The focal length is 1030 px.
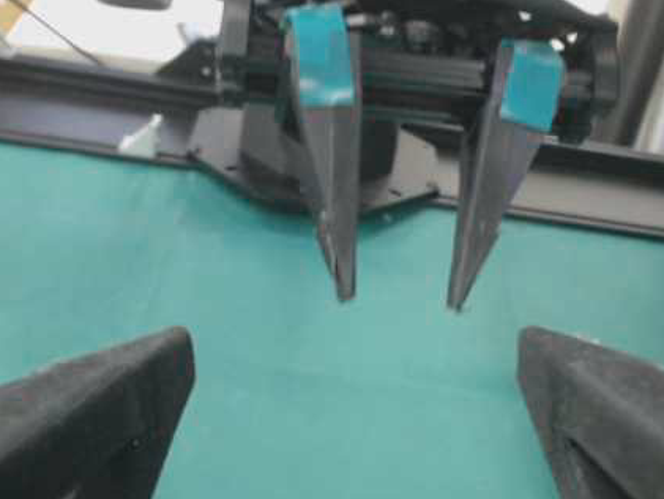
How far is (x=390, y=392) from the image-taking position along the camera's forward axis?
0.606 metres

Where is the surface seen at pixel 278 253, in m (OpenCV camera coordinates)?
(-0.038, 0.003, 0.731)

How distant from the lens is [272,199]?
30.55 inches

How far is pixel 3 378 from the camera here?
0.563m

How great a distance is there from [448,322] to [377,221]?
5.60 inches

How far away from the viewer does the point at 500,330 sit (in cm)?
68.7

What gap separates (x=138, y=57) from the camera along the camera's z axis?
1166mm

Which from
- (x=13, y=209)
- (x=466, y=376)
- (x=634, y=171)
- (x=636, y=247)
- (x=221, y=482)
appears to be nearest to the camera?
(x=221, y=482)

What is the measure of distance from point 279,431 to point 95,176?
31.8 cm

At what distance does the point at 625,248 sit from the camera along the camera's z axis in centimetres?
82.9

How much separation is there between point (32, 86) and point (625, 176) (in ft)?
1.797

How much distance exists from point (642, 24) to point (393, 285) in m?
2.217

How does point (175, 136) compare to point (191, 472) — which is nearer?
point (191, 472)

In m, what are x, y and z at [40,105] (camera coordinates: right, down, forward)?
(-0.248, -0.122, 0.895)

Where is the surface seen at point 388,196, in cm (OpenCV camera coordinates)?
(4.4, -4.1, 80.2)

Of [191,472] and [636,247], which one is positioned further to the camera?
[636,247]

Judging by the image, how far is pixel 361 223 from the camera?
79.4 centimetres

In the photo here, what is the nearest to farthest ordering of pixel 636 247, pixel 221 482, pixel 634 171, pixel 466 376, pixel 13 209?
1. pixel 221 482
2. pixel 466 376
3. pixel 13 209
4. pixel 636 247
5. pixel 634 171

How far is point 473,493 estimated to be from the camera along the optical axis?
1.764ft

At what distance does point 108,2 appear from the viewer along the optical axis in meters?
1.323

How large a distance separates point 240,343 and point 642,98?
2428 millimetres

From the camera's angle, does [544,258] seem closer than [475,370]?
No

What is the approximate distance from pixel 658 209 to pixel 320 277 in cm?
36.3
